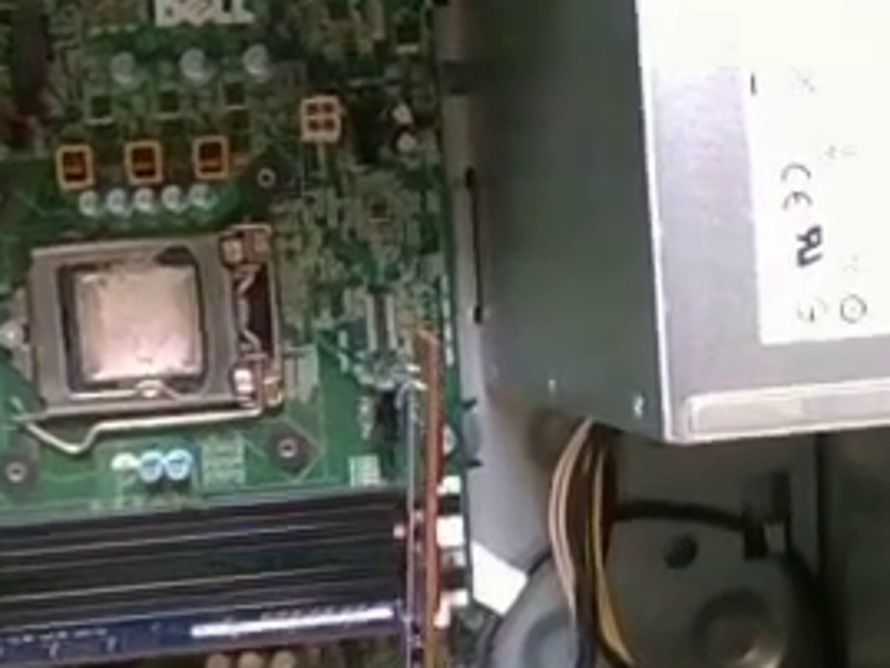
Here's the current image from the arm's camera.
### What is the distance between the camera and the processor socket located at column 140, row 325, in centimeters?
About 35.5 cm.

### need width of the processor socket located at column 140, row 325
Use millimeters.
About 47 mm.

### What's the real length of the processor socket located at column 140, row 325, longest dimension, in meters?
About 0.067 m.

